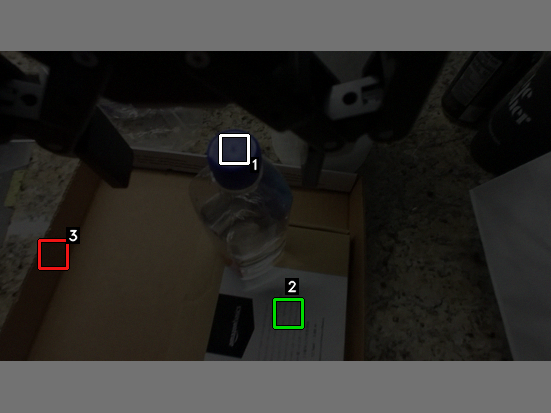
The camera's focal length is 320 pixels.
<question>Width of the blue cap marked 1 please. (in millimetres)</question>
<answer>around 29 mm</answer>
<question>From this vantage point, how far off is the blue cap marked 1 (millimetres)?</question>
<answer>around 171 mm</answer>
